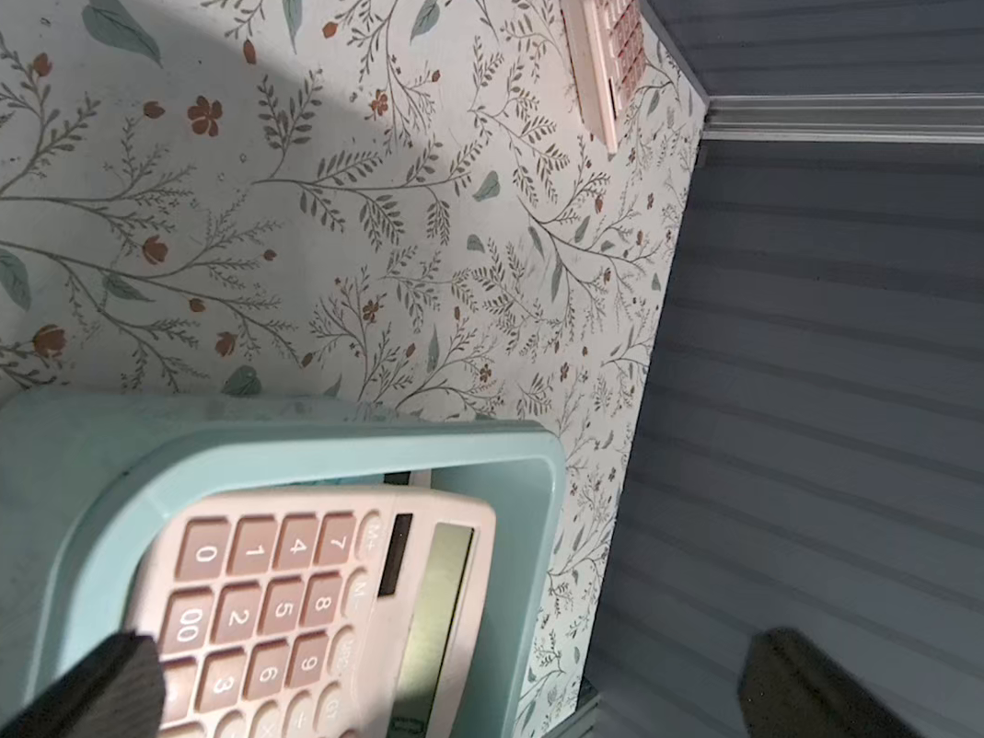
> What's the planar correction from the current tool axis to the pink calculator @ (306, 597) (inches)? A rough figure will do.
Move the gripper 2 in to the left and 4 in down.
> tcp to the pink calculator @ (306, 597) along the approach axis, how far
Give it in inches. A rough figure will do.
4 in in the pointing direction.
